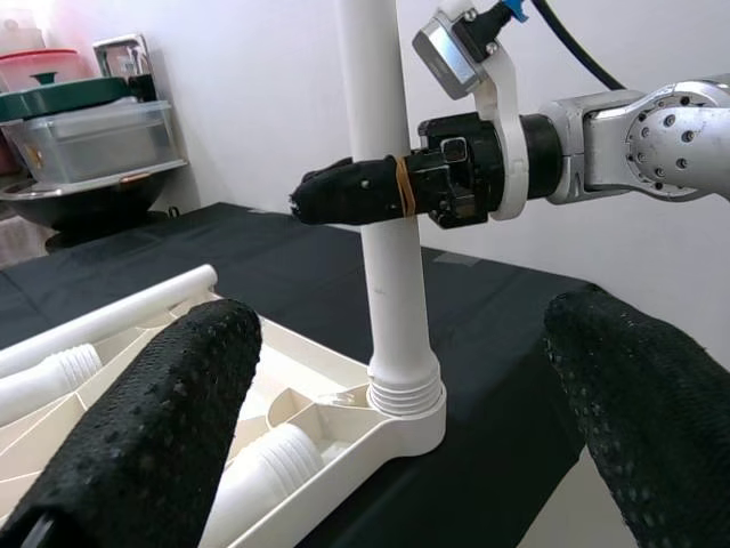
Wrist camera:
- Let me know the depth of the upright leg located at (x=394, y=274). (Unit: m) Use a full sentence.
- The z-distance from the camera to the upright leg located at (x=394, y=274) is 0.283 meters.
- Let me know the depth of the spot at pixel (x=472, y=167). (Unit: m) Use a full sentence.
- The z-distance from the camera to the spot at pixel (x=472, y=167) is 0.239 meters.
- Let me know the depth of the spot at pixel (x=638, y=265). (Unit: m) Use a full sentence.
- The z-distance from the camera to the spot at pixel (x=638, y=265) is 0.485 meters.
- Let me know the depth of the spot at pixel (x=132, y=327). (Unit: m) Use a full sentence.
- The z-distance from the camera to the spot at pixel (x=132, y=327) is 0.458 meters.
- Let me know the depth of the spot at pixel (x=301, y=462). (Unit: m) Use a full sentence.
- The z-distance from the camera to the spot at pixel (x=301, y=462) is 0.268 meters.
